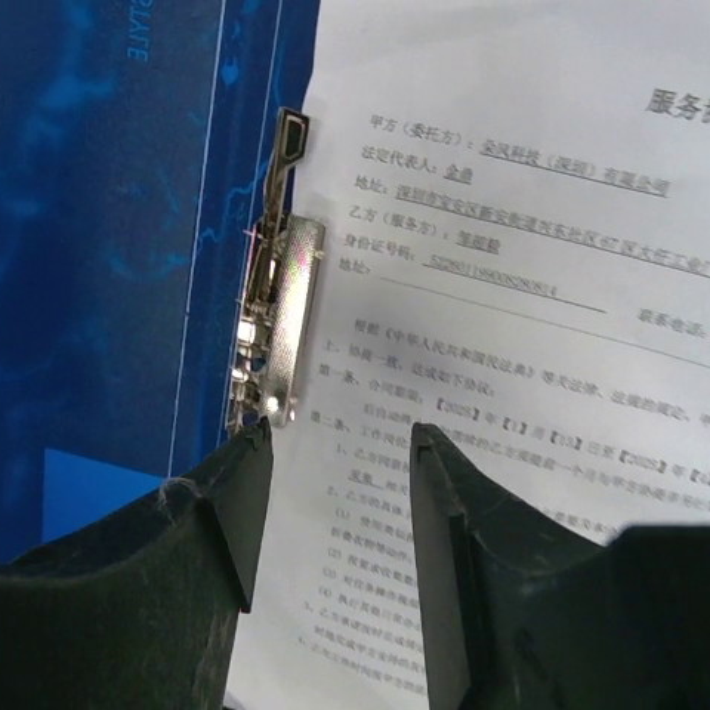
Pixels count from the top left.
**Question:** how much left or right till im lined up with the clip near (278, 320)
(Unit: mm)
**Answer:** left 22 mm

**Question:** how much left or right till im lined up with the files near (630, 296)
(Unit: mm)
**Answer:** right 86 mm

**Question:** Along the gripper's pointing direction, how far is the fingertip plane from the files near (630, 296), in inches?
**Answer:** approx. 2.1 in

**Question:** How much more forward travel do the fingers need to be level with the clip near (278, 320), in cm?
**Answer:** approx. 6.9 cm

